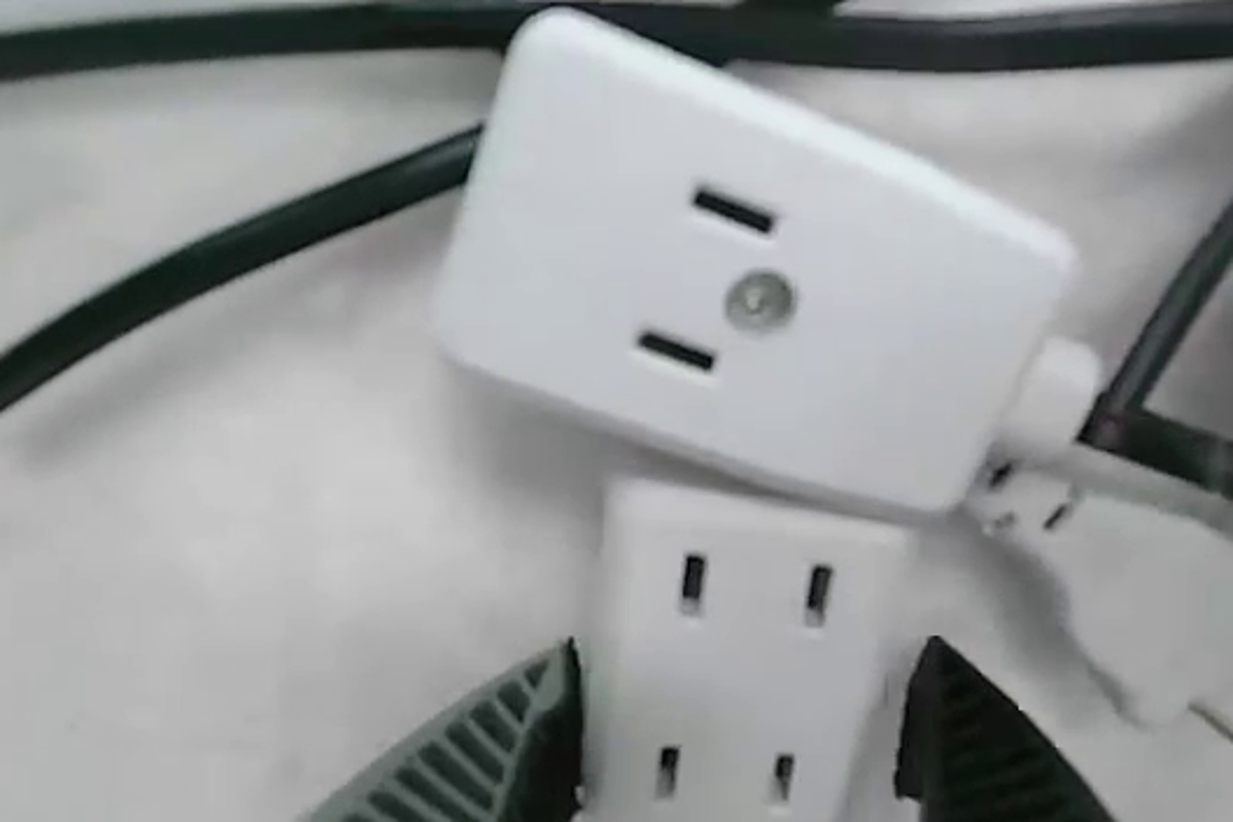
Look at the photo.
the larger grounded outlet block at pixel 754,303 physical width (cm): 2.9
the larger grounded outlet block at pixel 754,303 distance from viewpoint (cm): 8.8
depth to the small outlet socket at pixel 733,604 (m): 0.102
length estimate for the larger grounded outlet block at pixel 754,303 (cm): 5.7
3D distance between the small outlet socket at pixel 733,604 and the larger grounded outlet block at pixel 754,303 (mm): 30
